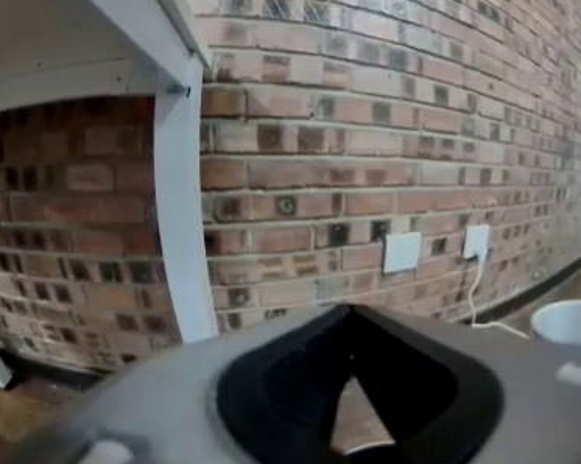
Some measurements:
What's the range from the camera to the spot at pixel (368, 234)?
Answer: Looks like 447 mm.
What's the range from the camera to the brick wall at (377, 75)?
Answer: Looks like 348 mm.
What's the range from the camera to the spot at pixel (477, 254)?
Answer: Looks like 515 mm.
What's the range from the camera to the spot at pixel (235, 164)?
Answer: Looks like 374 mm.
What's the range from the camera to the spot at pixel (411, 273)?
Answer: Looks like 495 mm.
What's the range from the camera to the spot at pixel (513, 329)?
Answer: Looks like 565 mm.
